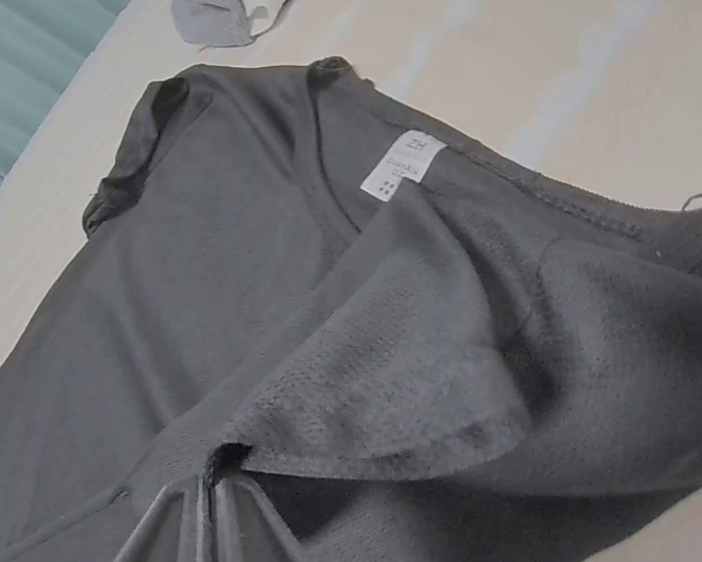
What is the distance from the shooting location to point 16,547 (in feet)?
0.630

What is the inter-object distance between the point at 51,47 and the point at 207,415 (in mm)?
1607

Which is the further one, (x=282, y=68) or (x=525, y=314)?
(x=282, y=68)

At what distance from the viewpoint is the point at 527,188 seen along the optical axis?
0.448ft

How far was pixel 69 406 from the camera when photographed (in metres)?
0.227

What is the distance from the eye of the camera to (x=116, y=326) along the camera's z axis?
0.230 meters

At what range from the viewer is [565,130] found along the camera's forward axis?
0.464 feet

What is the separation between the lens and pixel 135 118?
0.317m

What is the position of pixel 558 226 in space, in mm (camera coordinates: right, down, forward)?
(60, -15, 123)

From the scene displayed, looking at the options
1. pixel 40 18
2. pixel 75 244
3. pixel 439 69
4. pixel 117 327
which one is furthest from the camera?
pixel 40 18

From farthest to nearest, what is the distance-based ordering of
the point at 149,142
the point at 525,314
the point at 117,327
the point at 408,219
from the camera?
1. the point at 149,142
2. the point at 117,327
3. the point at 408,219
4. the point at 525,314

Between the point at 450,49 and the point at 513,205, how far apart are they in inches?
3.81

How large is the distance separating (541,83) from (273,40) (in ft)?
0.699

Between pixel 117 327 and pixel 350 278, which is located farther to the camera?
pixel 117 327

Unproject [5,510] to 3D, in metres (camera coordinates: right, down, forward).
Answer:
(-0.237, 0.178, 0.218)

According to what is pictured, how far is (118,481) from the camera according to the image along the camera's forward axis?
16.6 centimetres

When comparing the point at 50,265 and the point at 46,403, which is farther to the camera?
the point at 50,265

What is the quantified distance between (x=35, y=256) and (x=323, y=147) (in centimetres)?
43.6

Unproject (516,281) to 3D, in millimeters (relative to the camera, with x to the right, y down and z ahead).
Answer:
(45, 0, 117)

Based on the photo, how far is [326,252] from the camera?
172mm

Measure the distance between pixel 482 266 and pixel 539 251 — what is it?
0.052 feet

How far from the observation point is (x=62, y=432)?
220 mm

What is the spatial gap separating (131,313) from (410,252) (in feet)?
0.582
